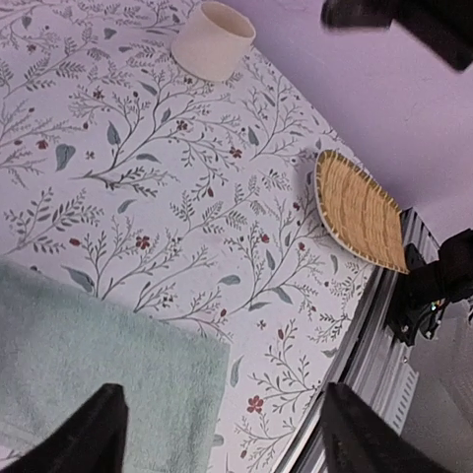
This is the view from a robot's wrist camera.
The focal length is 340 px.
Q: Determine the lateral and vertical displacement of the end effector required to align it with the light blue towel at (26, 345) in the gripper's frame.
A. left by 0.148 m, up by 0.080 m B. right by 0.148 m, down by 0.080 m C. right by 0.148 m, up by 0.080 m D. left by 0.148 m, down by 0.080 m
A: D.
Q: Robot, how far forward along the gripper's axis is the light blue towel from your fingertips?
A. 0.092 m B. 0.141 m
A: A.
